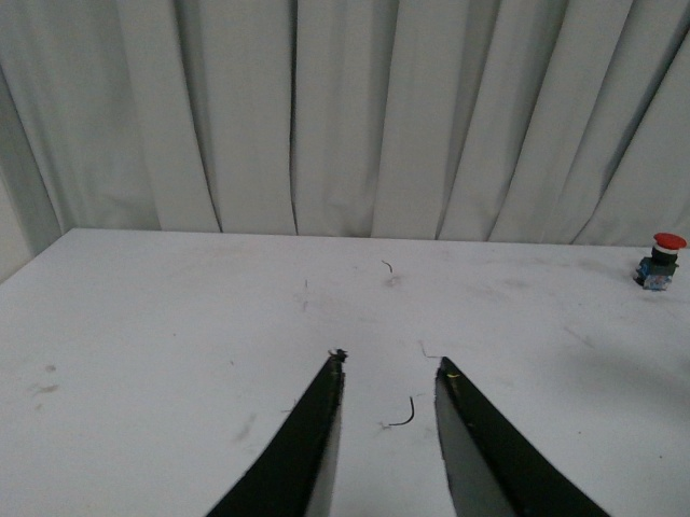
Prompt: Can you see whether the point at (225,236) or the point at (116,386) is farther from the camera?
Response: The point at (225,236).

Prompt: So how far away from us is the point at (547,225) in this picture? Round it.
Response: Around 27 in.

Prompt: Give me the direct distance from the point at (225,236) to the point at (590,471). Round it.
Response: Around 22 in.

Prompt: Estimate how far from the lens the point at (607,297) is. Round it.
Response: Around 23 in.

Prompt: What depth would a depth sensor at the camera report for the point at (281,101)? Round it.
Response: Around 22 in.

